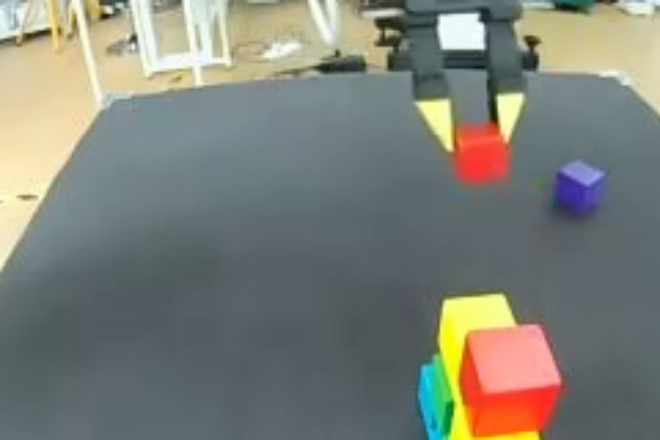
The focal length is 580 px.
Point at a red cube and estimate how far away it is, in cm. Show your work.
Position in the image: (507, 378)
Opposite edges: (504, 329), (515, 433)
Size in pixels = √((515 - 504)² + (433 - 329)²) = 105 px
Actual size ≈ 3.9 cm
Depth = focal length · actual size / size in pixels = 580 · 3.9 / 105 = 21.5 cm
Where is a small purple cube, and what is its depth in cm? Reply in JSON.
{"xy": [581, 180], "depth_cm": 45.9}
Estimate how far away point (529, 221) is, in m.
0.463
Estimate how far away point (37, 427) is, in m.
0.318
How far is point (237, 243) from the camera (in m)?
0.447
